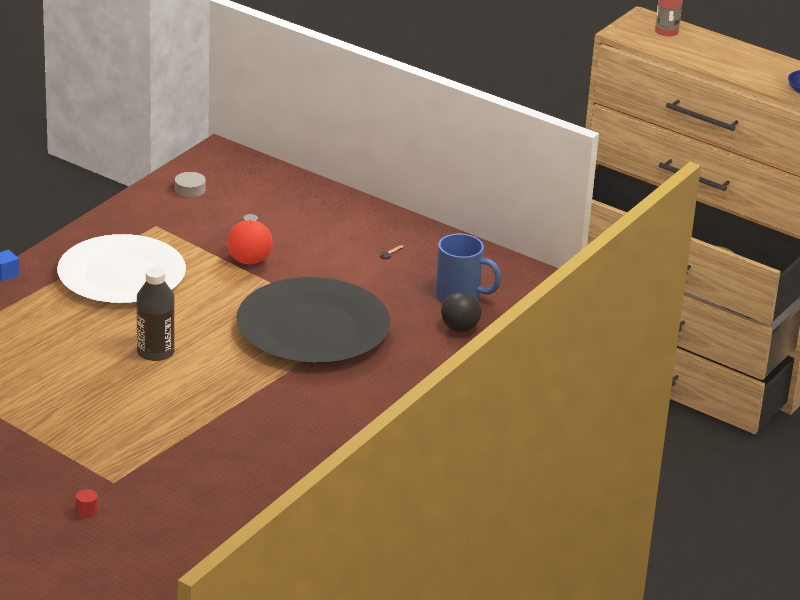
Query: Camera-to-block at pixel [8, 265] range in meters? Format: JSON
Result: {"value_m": 4.03}
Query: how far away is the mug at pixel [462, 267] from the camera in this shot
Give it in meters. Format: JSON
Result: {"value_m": 3.99}
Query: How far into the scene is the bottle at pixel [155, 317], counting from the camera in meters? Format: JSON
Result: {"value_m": 3.82}
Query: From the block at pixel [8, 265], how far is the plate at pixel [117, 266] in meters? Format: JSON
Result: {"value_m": 0.18}
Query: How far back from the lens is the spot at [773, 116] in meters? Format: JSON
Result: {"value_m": 5.15}
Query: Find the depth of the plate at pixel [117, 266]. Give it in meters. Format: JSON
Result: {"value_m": 4.08}
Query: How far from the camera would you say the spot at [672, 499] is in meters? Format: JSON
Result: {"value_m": 5.20}
